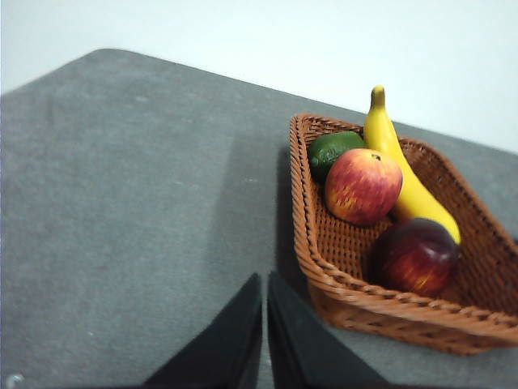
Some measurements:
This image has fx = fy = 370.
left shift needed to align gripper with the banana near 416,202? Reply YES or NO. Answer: NO.
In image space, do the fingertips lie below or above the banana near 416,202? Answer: In the image, the fingertips are below the banana near 416,202.
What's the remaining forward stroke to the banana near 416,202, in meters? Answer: Around 0.230 m to go.
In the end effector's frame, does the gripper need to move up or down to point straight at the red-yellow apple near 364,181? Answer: Move down.
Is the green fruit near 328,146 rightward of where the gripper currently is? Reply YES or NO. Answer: YES.
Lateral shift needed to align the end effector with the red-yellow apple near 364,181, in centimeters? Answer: Maybe 8.8 cm to the right.
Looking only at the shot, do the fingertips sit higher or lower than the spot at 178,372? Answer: The fingertips are higher in the shot.
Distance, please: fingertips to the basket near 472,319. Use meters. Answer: Distance is 0.162 m.
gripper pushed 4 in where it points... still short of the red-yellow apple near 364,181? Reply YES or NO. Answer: YES.
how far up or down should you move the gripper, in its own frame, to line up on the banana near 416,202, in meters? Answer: Go 0.062 m down.
